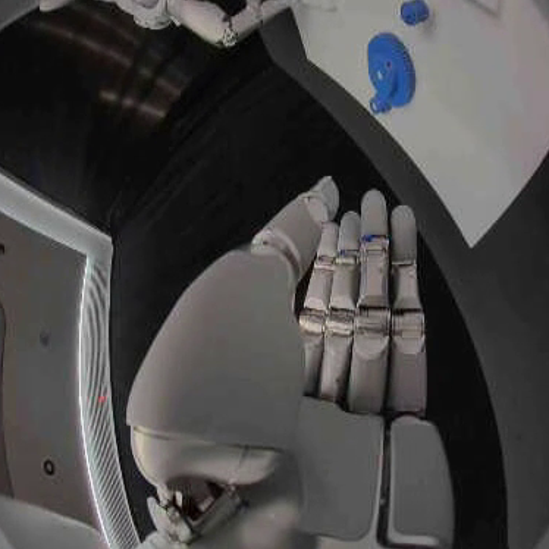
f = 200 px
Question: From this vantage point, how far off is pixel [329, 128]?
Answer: Close to 708mm.

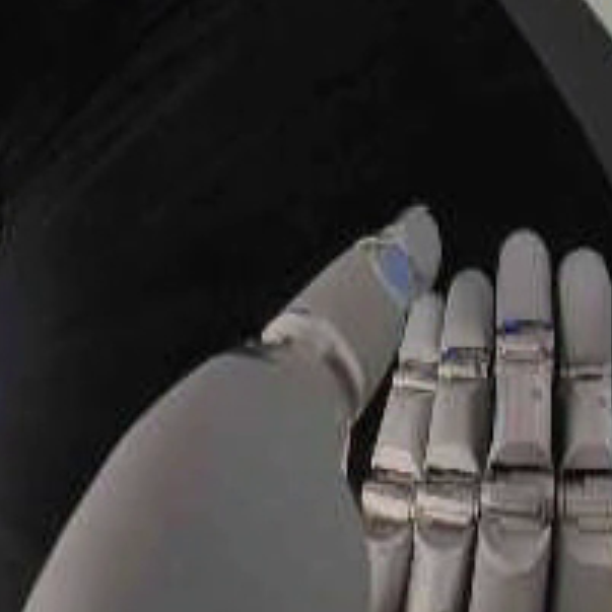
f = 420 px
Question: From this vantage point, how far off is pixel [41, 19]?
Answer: Close to 1129mm.

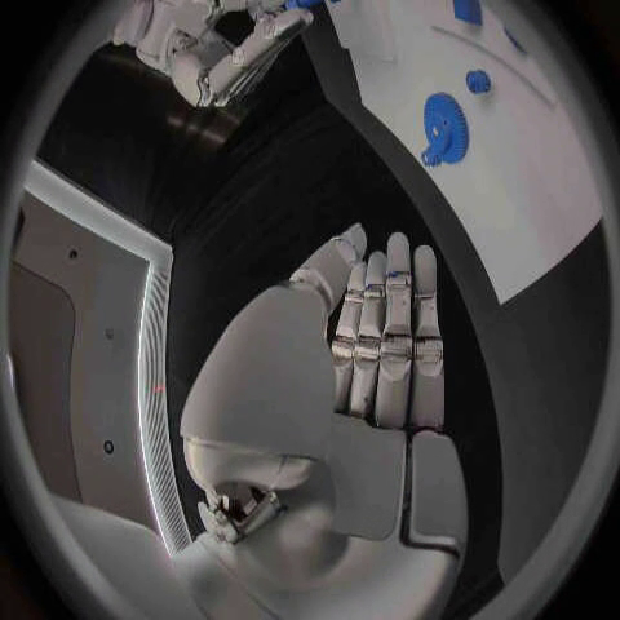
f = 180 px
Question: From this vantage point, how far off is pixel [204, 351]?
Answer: Close to 942mm.

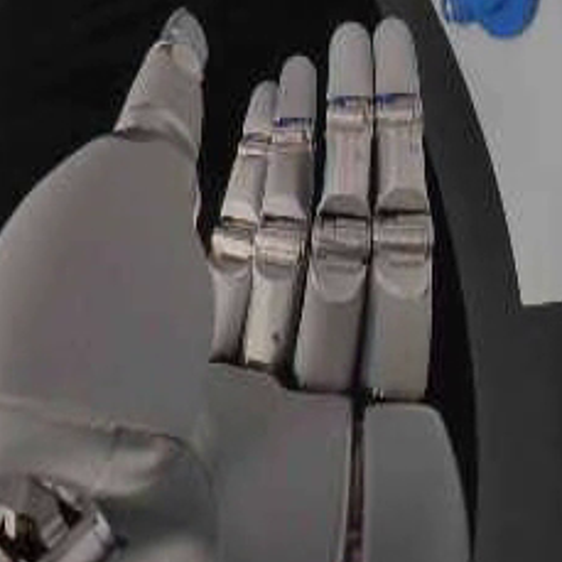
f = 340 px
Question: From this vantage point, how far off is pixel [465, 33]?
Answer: Close to 198mm.

